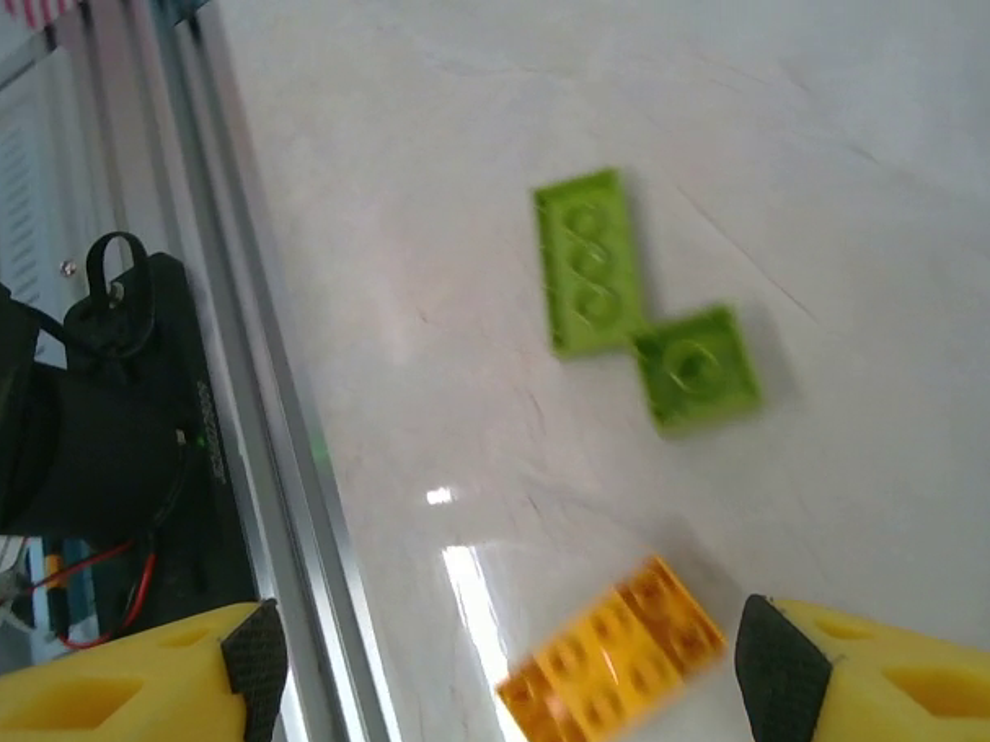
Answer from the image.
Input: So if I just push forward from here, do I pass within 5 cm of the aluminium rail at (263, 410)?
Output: nope
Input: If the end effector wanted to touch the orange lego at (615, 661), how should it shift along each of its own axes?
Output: right: 3.0 cm, down: 7.2 cm, forward: 5.8 cm
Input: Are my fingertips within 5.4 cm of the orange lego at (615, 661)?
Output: nope
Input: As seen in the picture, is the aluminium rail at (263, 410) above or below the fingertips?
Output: above
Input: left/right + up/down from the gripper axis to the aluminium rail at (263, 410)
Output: left: 10.3 cm, down: 5.4 cm
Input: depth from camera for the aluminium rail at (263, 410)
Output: 27.2 cm
